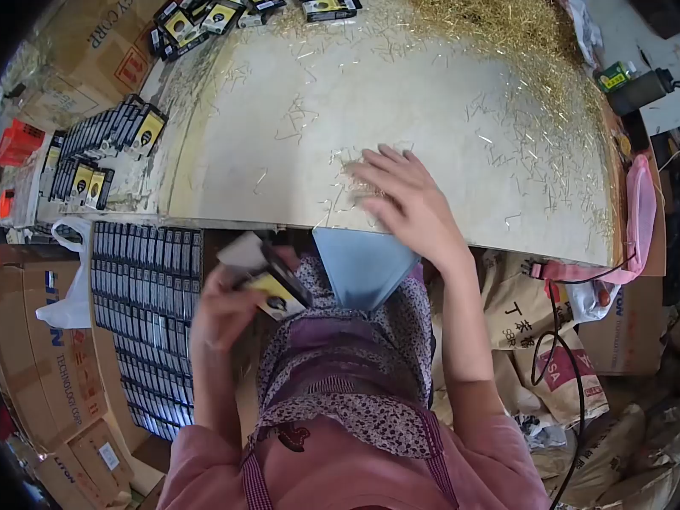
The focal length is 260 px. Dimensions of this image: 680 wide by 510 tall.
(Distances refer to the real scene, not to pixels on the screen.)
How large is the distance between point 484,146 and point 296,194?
0.904 ft

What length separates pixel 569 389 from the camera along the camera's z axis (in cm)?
49.1

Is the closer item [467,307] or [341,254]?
[467,307]

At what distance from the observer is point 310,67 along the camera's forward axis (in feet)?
1.042

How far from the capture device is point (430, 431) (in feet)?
0.686

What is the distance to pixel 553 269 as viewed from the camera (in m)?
0.434

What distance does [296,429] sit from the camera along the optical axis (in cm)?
21.3

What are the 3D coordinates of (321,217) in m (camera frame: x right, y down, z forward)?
(-0.023, -0.046, 0.315)

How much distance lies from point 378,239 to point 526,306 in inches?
18.77

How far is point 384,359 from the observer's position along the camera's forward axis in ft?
1.327

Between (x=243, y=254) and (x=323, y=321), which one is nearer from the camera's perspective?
(x=243, y=254)

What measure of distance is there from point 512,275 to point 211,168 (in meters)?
0.664

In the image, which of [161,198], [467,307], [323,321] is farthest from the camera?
[323,321]

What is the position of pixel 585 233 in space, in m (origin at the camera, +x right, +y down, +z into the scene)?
(0.431, -0.041, 0.306)

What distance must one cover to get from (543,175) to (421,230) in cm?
26.5

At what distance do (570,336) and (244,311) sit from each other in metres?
1.097

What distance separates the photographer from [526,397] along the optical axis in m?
0.631

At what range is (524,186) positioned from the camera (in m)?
0.312

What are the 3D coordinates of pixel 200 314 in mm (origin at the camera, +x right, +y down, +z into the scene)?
(-154, 64, 253)

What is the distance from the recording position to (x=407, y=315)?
0.503 m

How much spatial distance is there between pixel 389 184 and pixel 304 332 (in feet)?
0.999

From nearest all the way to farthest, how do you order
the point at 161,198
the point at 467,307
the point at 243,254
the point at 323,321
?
the point at 243,254, the point at 467,307, the point at 161,198, the point at 323,321
